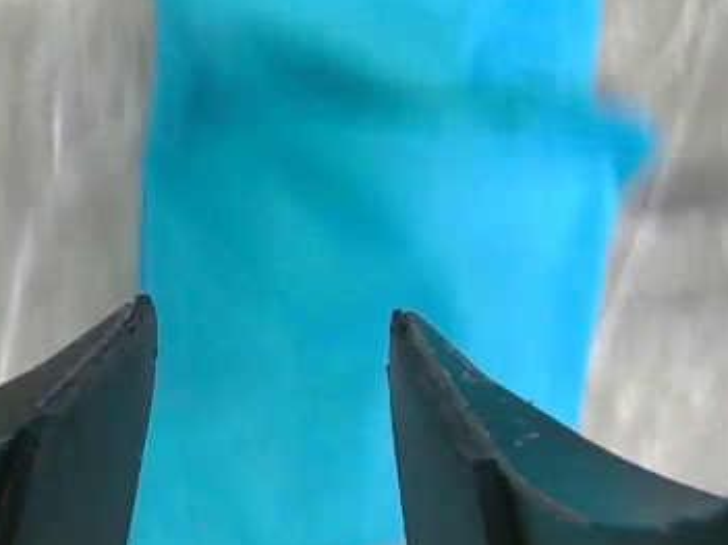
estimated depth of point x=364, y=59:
0.305 m
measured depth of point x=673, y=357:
0.468 m
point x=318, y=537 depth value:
0.349 m
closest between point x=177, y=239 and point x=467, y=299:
point x=177, y=239
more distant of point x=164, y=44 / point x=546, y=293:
point x=546, y=293
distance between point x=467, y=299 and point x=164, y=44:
0.164 m
